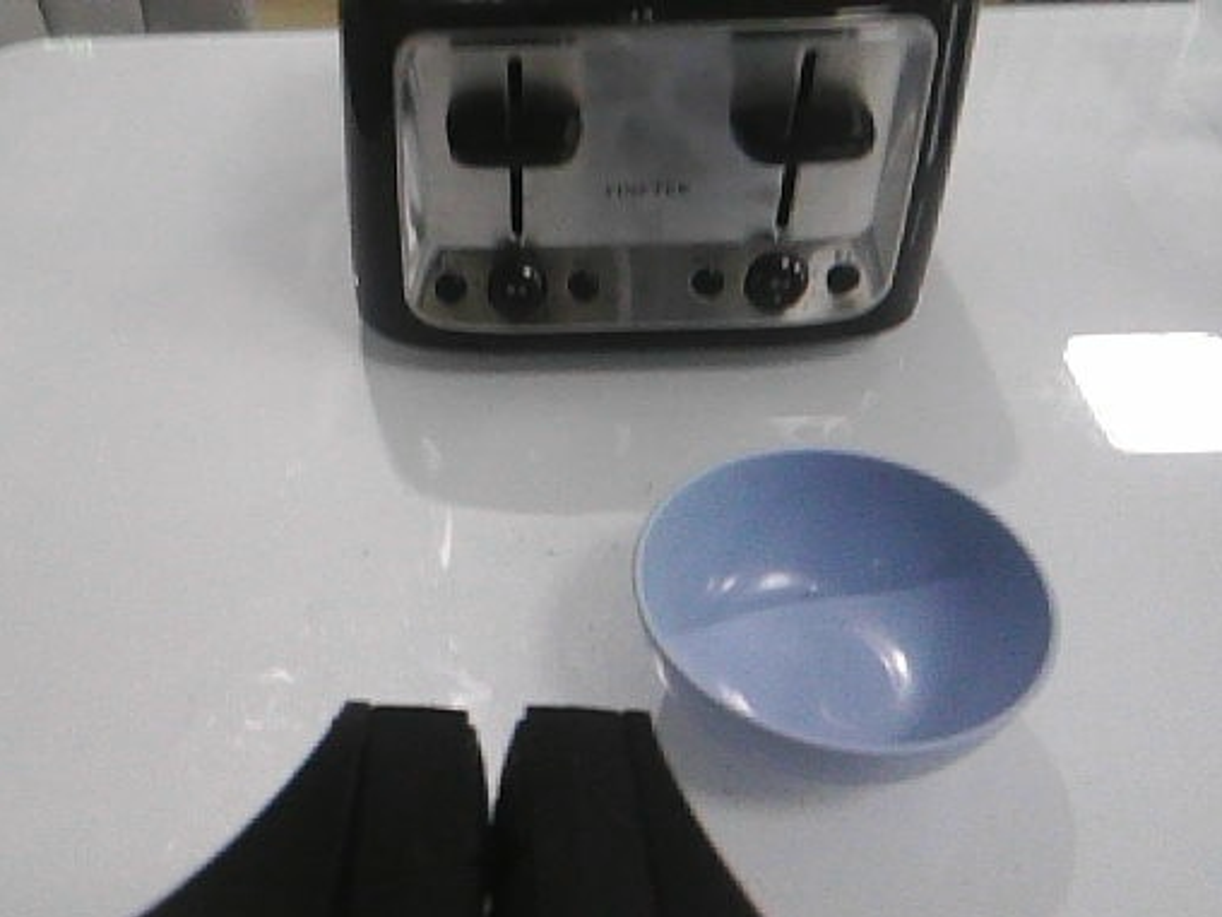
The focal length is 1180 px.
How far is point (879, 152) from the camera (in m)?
0.490
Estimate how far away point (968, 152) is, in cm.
69.2
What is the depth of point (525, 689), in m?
0.433
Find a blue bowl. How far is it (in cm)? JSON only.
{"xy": [828, 595], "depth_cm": 44.8}
